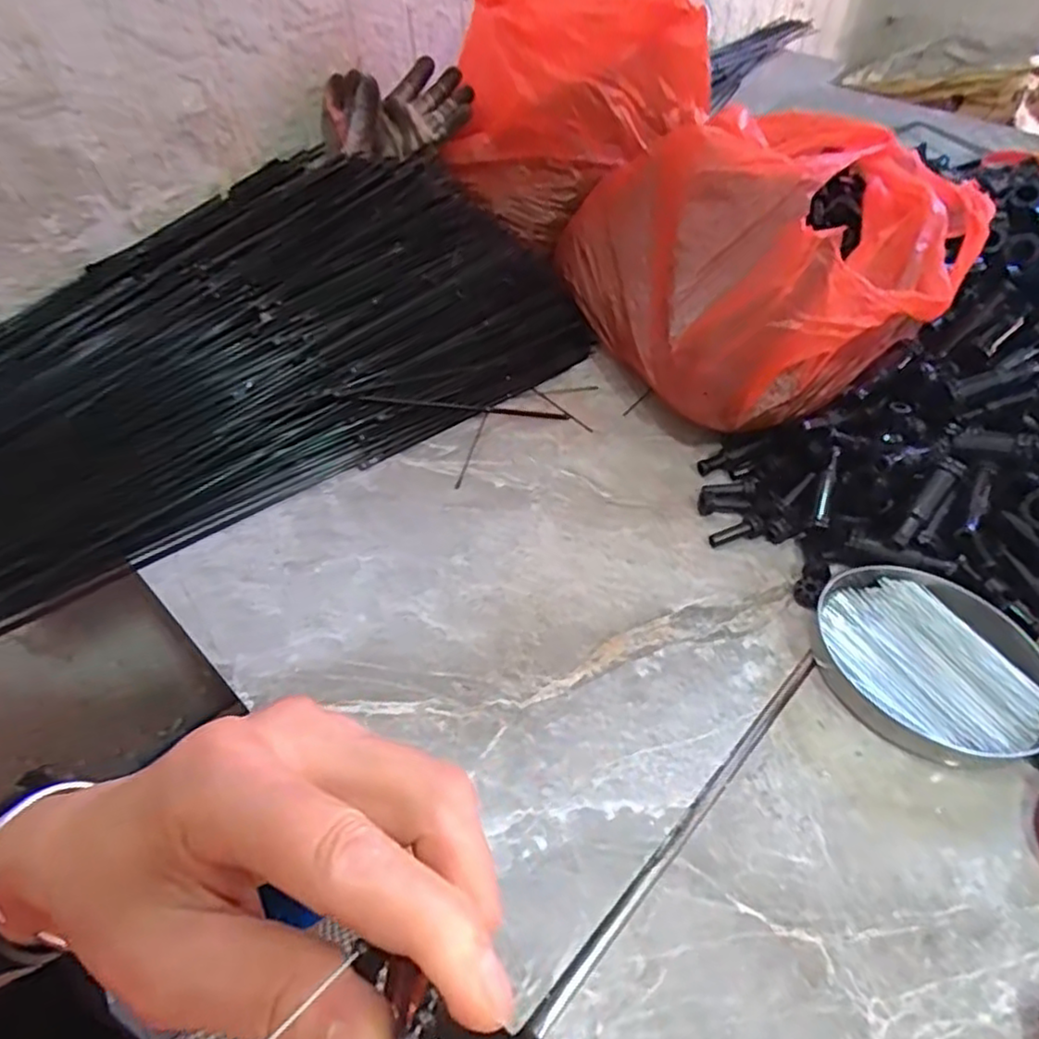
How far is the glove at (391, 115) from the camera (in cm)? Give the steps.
Edge pixels: (321, 124), (474, 95)
True size ≈ 16.0 cm
Apparent size = √((474 - 321)² + (124 - 95)²) = 156 px
Focal length ≈ 650 px
Depth = focal length · true size / apparent size = 650 · 16.0 / 156 = 66.7 cm
